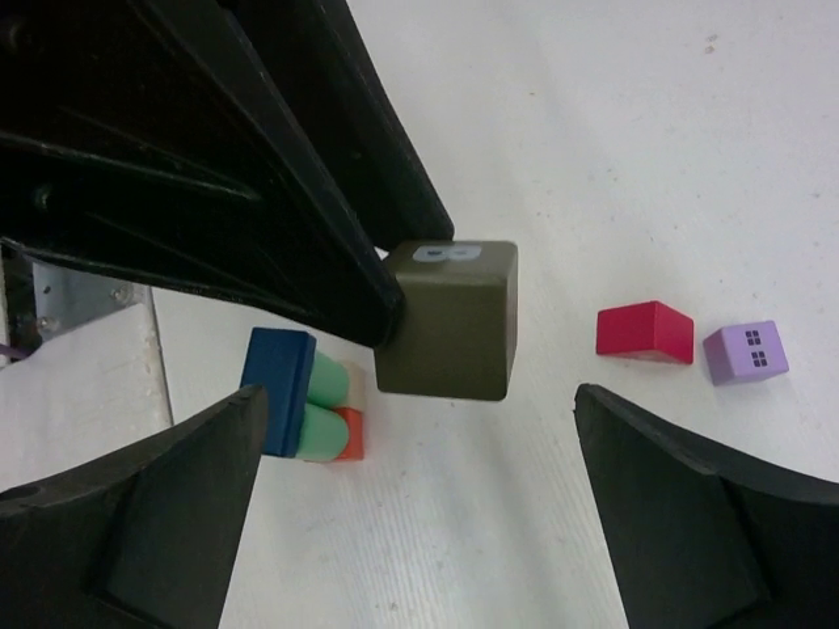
**How far back from the lens is the green block seen at [324, 433]? No need to be exact.**
About 27cm.

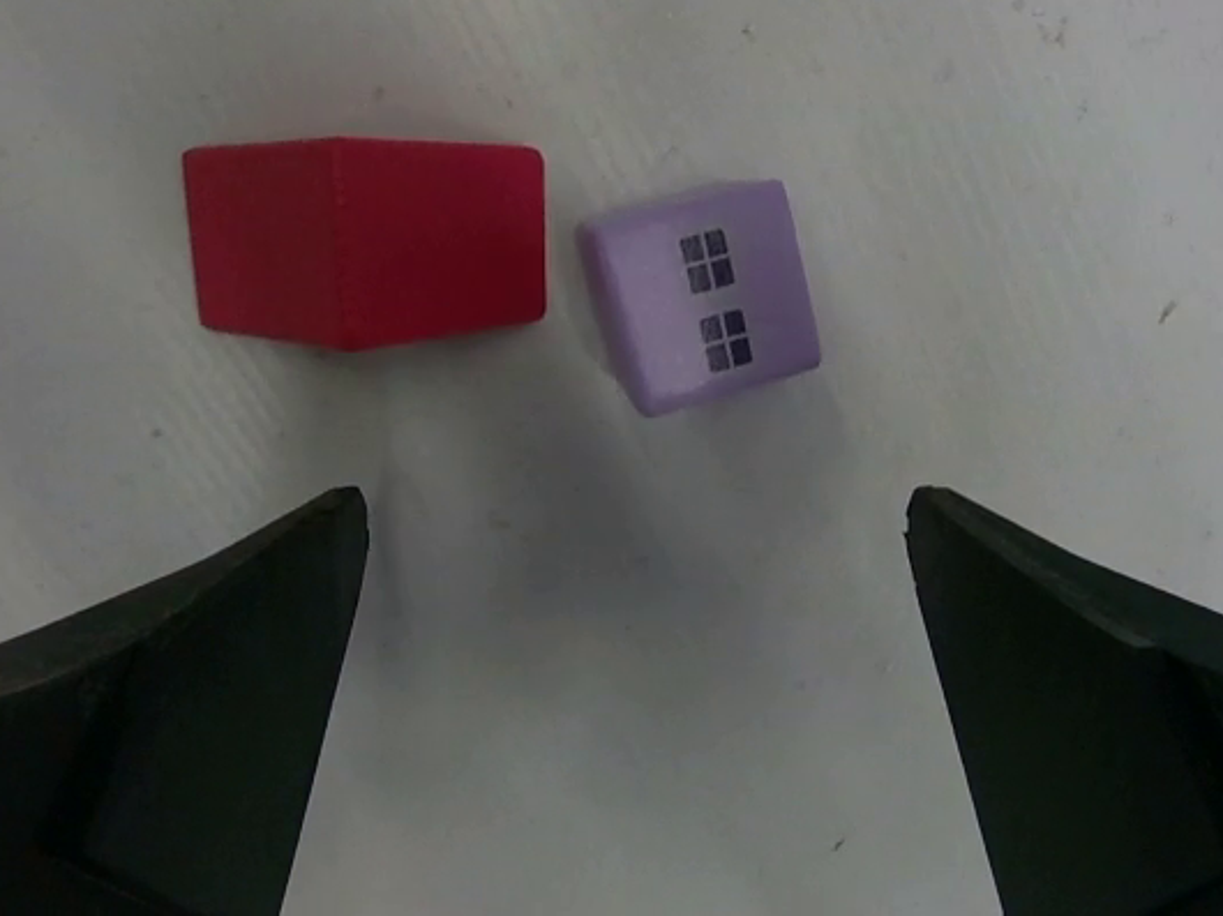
**How far back from the lens is the purple cube seen at [698, 287]? No need to be exact.**
About 14cm.

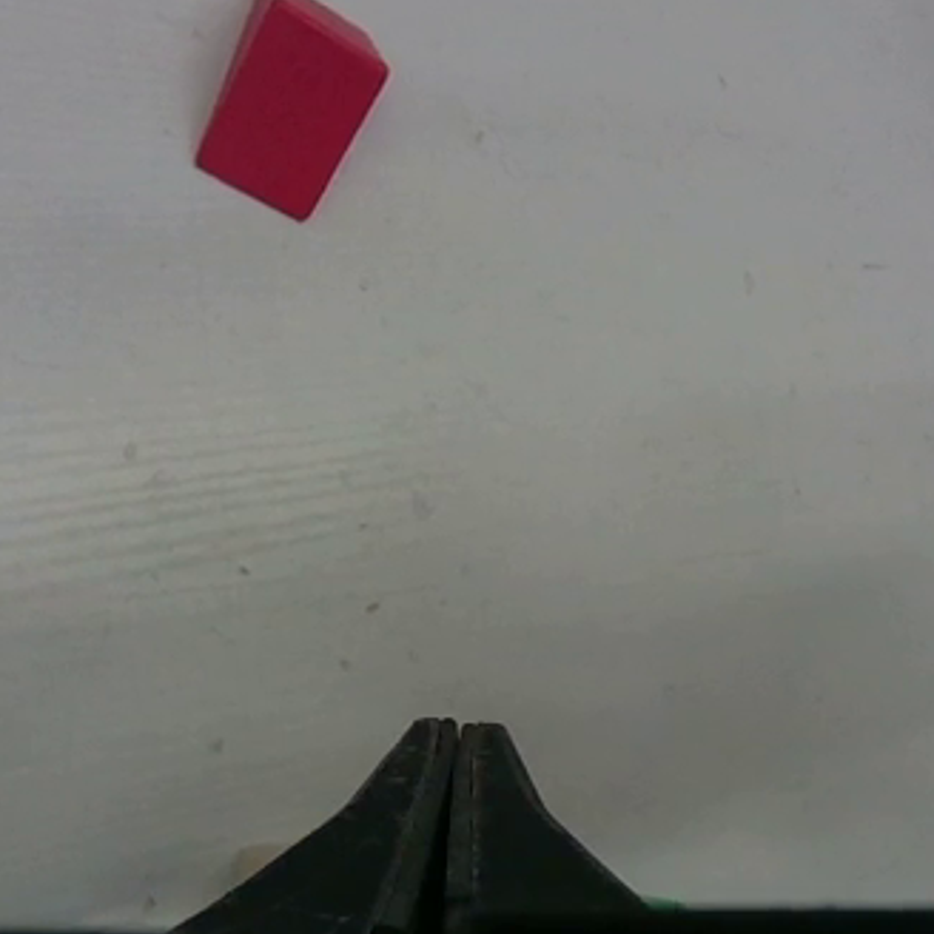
**How far back from the lens is the red block seen at [306, 78]? No need to be exact.**
About 25cm.

